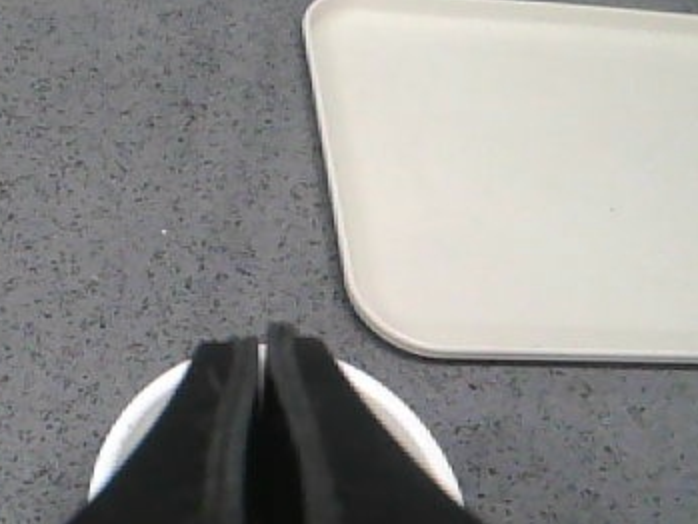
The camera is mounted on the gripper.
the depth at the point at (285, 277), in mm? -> 396 mm
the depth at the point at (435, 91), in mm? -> 481 mm
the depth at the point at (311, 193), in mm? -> 426 mm
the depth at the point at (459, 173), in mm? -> 452 mm
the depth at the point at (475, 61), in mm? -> 502 mm
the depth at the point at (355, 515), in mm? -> 81 mm
